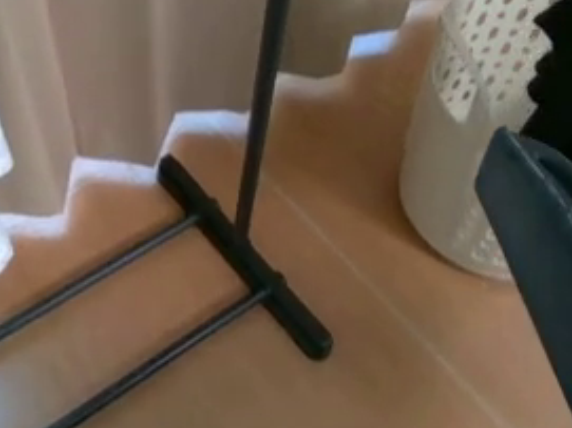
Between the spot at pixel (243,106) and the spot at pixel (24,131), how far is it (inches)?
Best guess: 17.0 in.
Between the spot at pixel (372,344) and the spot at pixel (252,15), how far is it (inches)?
Best guess: 20.2 in.
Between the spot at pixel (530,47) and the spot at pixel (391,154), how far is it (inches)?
Best guess: 10.8 in.
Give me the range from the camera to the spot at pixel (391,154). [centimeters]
124.1 cm.
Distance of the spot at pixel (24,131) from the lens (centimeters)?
The spot at pixel (24,131) sits about 85.9 cm away.
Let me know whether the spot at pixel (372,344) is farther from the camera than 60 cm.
yes
